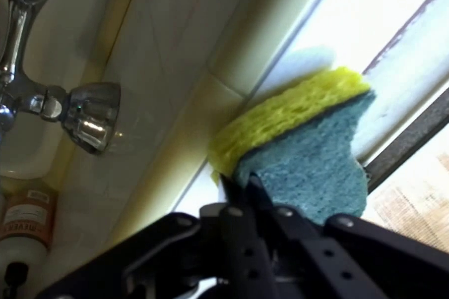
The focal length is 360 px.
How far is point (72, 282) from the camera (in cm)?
9.2
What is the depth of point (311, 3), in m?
0.141
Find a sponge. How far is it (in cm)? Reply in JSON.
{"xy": [309, 162], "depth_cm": 16.1}
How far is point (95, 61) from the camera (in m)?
0.442
